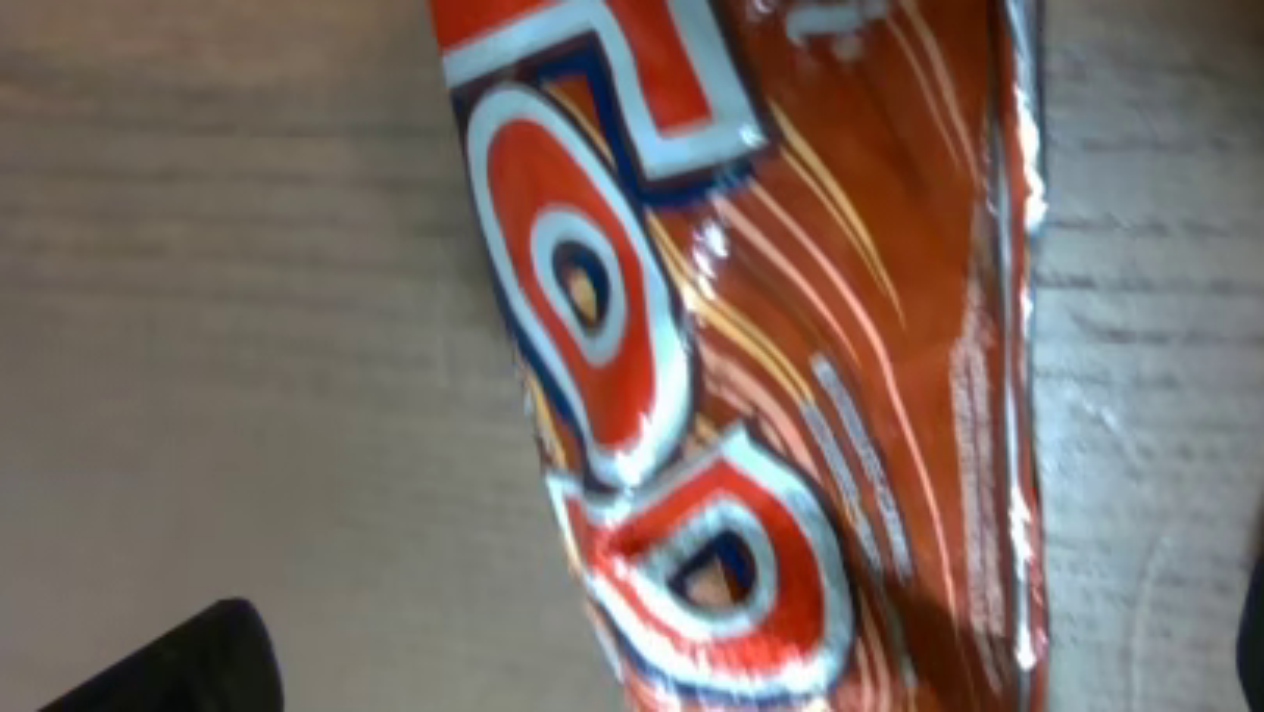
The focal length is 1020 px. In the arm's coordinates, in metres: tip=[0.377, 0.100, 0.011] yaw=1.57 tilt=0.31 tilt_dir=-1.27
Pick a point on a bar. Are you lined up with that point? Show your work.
Bar: pixel (738, 301)
Spot straight below the gripper: (725, 667)
Gap right in the image ≈ 0.002 m
Gap up in the image ≈ 0.040 m
Image right, in the arm's axes = (cos(yaw), sin(yaw)) = (cos(1.57), sin(1.57)) = (0.001, 1.000)
Image up, in the arm's axes = (-sin(yaw), cos(yaw)) = (-1.000, 0.001)
Move = gap right × image right + gap up × image up = 0.002 × (0.001, 1.000) + 0.040 × (-1.000, 0.001) = (-0.040, 0.002) m
Target = tip + move = (0.377, 0.100) + (-0.040, 0.002) = (0.337, 0.102) m
Distance to move = √((-0.040)² + 0.002²) = 0.040 m
Lined up (within 0.02 m)? 0.040 ≥ 0.02, so no
